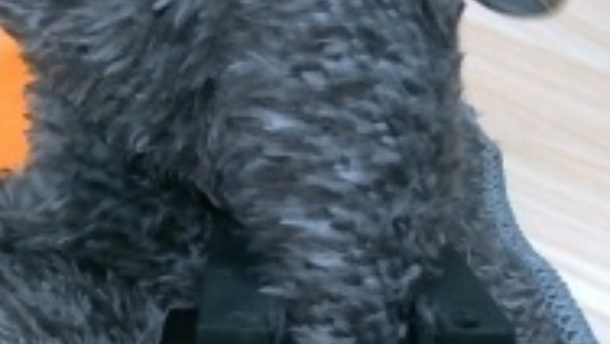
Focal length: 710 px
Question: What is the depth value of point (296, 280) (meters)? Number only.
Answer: 0.08

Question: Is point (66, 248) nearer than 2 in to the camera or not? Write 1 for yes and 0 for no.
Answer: 0

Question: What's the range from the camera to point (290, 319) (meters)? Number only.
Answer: 0.08

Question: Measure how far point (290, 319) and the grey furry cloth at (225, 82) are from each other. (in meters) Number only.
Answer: 0.03

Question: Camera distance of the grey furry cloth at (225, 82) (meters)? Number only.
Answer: 0.08

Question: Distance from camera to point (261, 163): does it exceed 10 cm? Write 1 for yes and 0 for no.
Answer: 0

